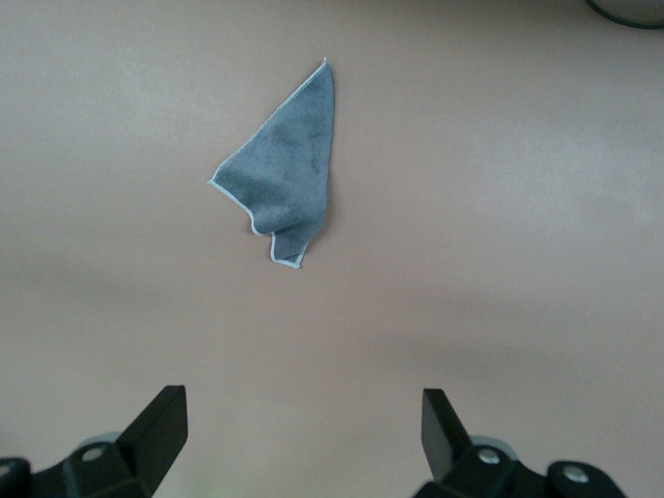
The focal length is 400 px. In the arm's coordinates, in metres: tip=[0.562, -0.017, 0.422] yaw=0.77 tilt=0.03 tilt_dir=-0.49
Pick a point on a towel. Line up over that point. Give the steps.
Towel: at (275, 176)
Where the gripper would land: (321, 249)
Error right in the picture ~ -0.061 m
Error up in the picture ~ 0.104 m
Picture right, in the arm's axes = (cos(yaw), sin(yaw)) = (cos(0.77), sin(0.77)) = (0.718, 0.696)
Picture up, in the arm's axes = (-sin(yaw), cos(yaw)) = (-0.696, 0.718)
Move = error right * picture right + error up * picture up = -0.061 * (0.718, 0.696) + 0.104 * (-0.696, 0.718) = (-0.116, 0.032) m
Goal = tip + move = (0.562, -0.017) + (-0.116, 0.032) = (0.446, 0.015) m
Length of the move = sqrt((-0.116)**2 + 0.032**2) = 0.120 m
Lined up already (within 0.02 m)? 0.120 >= 0.02, so no
